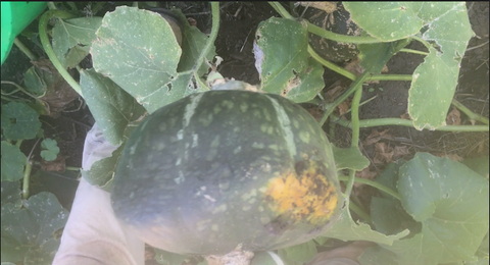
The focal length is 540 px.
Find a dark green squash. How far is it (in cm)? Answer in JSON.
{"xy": [228, 174], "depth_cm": 48.3}
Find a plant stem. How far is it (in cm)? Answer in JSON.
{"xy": [50, 49], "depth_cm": 70.3}
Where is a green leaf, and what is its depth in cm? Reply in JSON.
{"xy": [139, 55], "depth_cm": 62.5}
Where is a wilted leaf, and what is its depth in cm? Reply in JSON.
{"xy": [287, 60], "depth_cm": 68.7}
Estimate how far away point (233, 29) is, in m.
0.89
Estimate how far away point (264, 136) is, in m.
0.50
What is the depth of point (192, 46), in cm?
76.4
